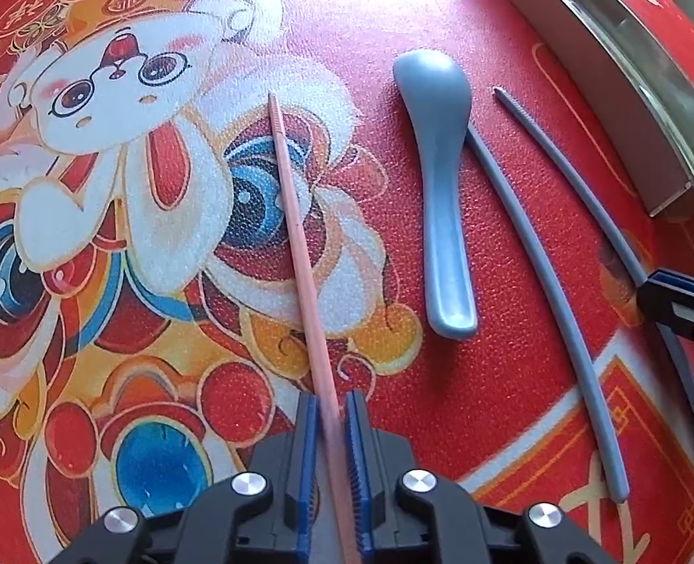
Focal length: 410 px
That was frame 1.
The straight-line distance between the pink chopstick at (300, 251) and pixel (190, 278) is 41 mm.
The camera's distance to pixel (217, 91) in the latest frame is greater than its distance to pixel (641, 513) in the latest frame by 54 mm.
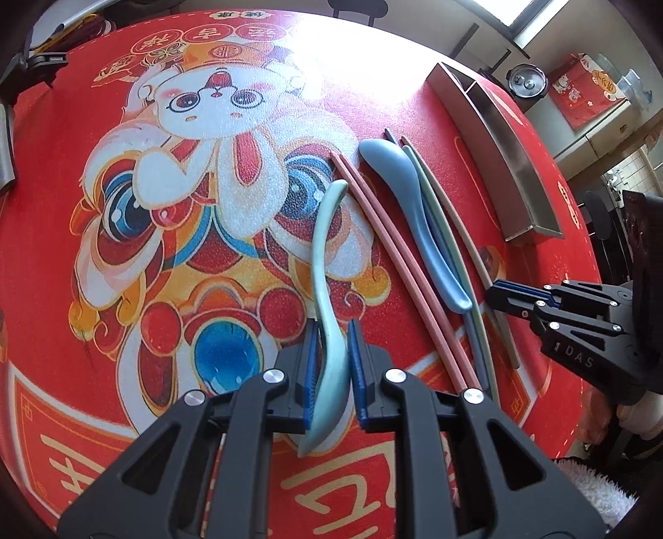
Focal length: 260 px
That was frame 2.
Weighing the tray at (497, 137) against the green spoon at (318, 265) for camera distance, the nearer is the green spoon.
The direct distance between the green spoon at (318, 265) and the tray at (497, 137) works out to 337 mm.
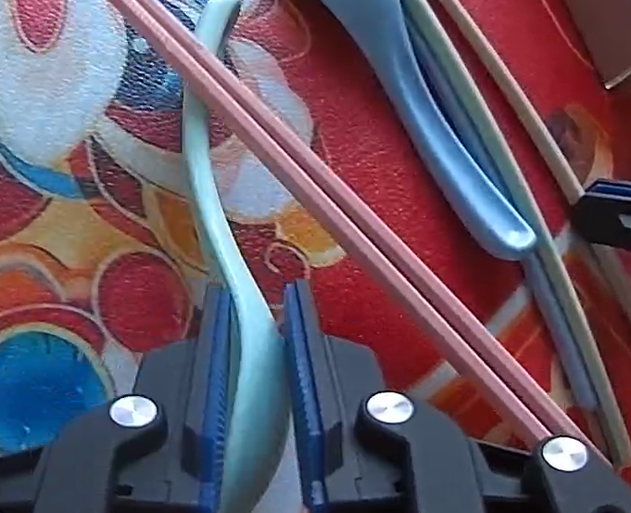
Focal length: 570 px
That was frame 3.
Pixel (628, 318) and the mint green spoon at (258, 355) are 167 mm apart.
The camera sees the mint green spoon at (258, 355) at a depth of 114 mm.
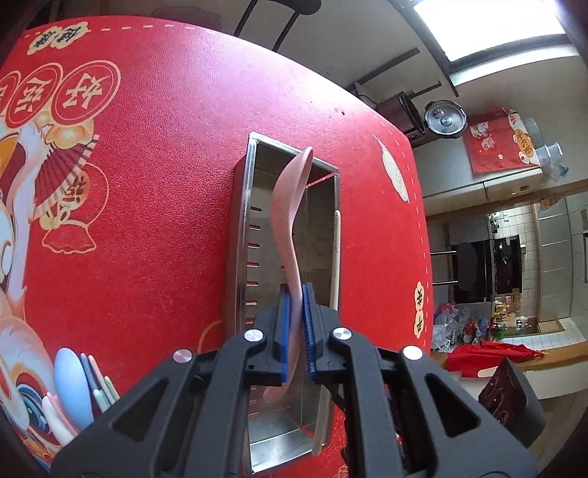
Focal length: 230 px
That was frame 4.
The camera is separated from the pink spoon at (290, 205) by 113 mm.
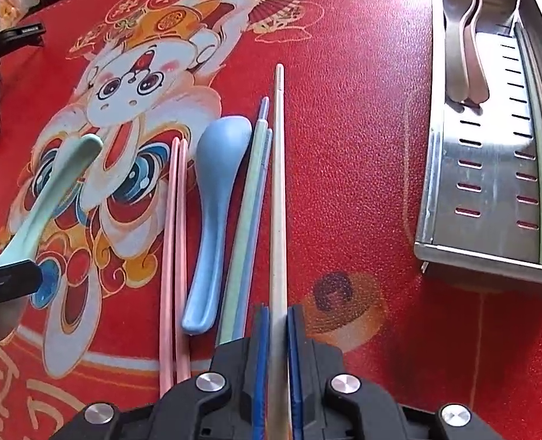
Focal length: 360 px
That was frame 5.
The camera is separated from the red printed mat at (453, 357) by 148 mm.
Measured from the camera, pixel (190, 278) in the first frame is 141 mm away.
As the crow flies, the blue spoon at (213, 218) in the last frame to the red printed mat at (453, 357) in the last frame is 149 mm.
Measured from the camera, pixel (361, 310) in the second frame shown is 143 mm away.
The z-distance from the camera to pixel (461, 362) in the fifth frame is 146 mm.
